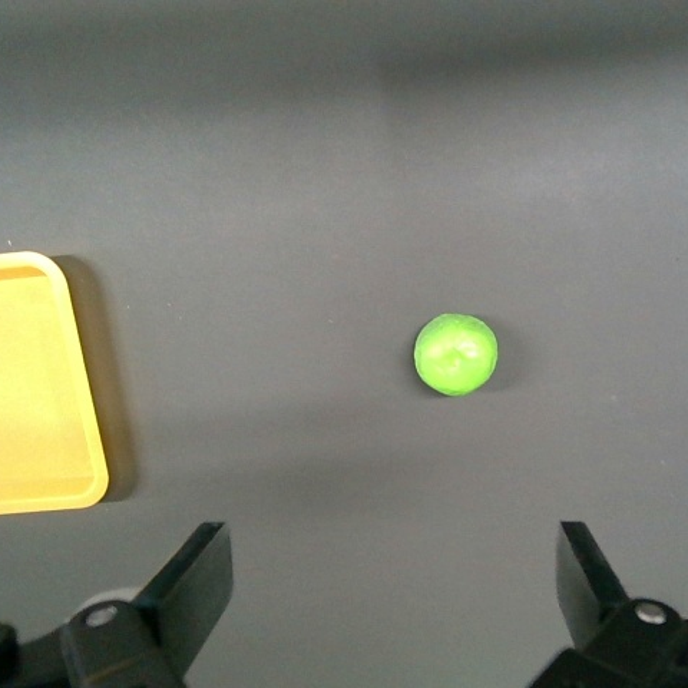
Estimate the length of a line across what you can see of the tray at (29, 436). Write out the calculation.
Real size ≈ 27.7 cm
Edges: (32, 252), (32, 510)
Size in pixels = 510 - 252 = 258 px
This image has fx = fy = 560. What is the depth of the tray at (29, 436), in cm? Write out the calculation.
Depth = focal length × real size / size in pixels = 560 × 27.7 / 258 = 60.1 cm
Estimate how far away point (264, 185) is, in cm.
53.9
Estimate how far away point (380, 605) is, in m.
0.61
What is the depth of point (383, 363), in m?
0.56
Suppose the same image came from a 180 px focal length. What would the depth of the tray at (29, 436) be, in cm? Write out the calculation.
Depth = focal length × real size / size in pixels = 180 × 27.7 / 258 = 19.3 cm
